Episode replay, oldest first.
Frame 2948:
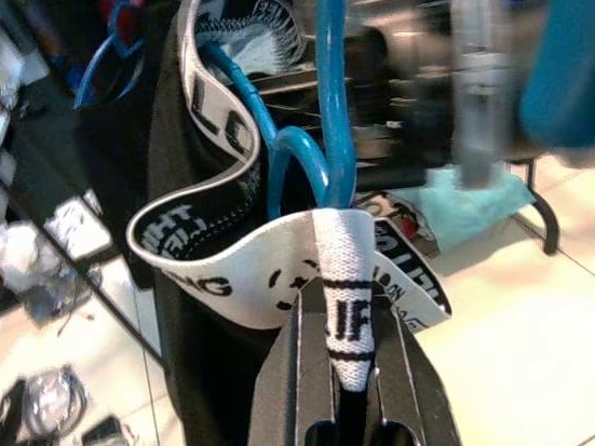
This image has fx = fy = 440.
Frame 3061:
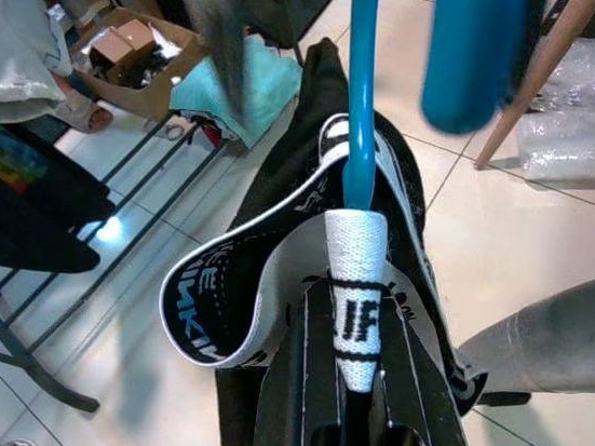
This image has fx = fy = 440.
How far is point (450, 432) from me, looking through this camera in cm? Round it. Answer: 6 cm
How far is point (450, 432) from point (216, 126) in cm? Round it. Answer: 116 cm
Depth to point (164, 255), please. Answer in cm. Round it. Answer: 114 cm
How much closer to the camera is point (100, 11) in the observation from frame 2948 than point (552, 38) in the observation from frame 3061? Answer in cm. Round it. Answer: 32 cm
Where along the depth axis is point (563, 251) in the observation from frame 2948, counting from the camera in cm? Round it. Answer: 110 cm
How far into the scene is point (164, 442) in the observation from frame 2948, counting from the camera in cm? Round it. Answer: 99 cm
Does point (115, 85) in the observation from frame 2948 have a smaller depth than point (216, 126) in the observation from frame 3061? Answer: yes
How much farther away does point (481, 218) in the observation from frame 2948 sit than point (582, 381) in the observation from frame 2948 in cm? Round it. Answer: 21 cm
